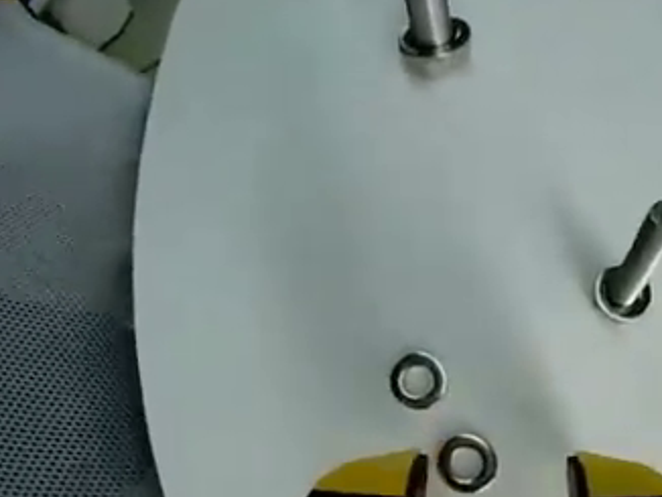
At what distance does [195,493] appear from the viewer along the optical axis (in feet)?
0.497

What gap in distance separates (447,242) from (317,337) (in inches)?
2.35

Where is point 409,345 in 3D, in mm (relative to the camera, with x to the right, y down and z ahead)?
(26, 33, 143)

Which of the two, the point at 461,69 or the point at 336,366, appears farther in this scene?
the point at 461,69

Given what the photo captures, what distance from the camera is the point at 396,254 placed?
16.0 centimetres

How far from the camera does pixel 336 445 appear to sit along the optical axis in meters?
0.138

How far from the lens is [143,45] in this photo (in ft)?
7.604

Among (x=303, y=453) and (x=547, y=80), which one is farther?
(x=547, y=80)

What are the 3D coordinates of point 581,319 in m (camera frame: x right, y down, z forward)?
(0.081, 0.024, 0.122)

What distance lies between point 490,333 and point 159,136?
240 millimetres

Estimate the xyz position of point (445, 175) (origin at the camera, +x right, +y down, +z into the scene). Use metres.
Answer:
(0.045, -0.030, 0.168)

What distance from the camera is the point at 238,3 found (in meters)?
0.332

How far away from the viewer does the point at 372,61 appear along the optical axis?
0.720 ft

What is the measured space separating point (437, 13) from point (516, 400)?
0.164 metres

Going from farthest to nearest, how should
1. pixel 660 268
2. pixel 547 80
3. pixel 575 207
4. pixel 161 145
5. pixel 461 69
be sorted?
1. pixel 161 145
2. pixel 461 69
3. pixel 547 80
4. pixel 575 207
5. pixel 660 268

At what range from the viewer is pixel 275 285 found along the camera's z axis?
0.176 meters

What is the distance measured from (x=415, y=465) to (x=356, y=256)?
0.088 metres

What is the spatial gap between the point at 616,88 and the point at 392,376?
0.529 ft

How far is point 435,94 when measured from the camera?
191mm

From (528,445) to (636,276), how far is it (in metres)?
0.062

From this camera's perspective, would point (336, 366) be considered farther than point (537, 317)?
Yes

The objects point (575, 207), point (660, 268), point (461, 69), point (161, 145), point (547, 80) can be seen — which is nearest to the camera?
point (660, 268)

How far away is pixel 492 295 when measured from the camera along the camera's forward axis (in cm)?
13.9
